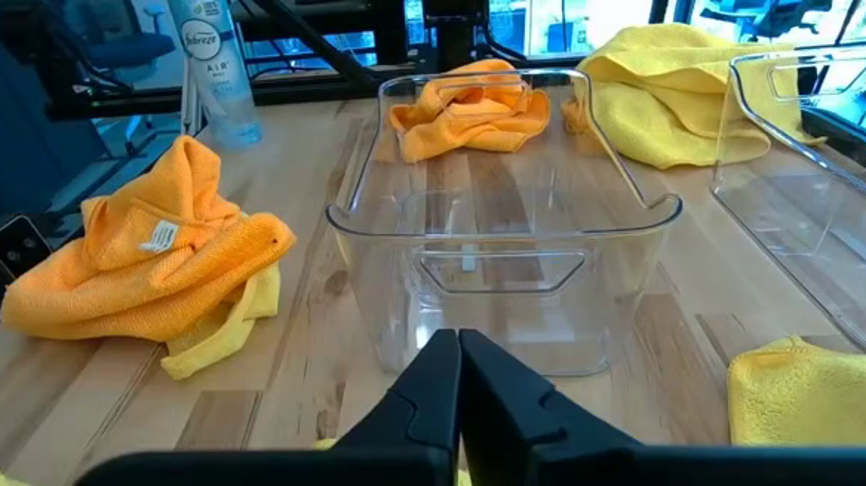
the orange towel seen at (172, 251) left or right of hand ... left
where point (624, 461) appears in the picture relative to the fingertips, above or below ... below
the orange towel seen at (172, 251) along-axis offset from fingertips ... 21 cm
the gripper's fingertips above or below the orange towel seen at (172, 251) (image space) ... below
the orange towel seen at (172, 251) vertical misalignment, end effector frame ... down by 5 cm
